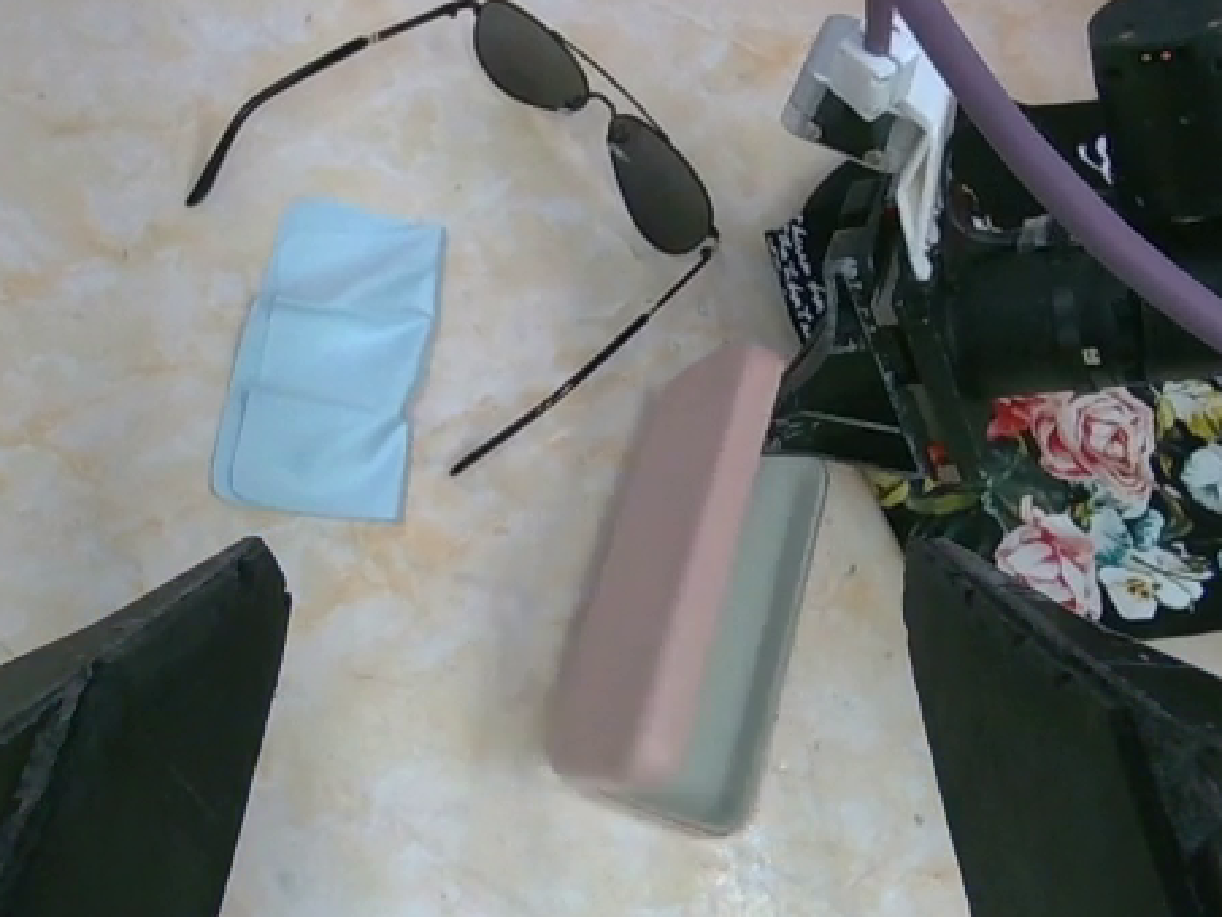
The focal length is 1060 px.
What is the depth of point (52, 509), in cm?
36.8
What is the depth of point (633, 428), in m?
0.439
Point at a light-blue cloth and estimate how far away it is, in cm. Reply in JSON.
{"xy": [314, 442], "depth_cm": 39.5}
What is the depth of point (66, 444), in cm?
37.7
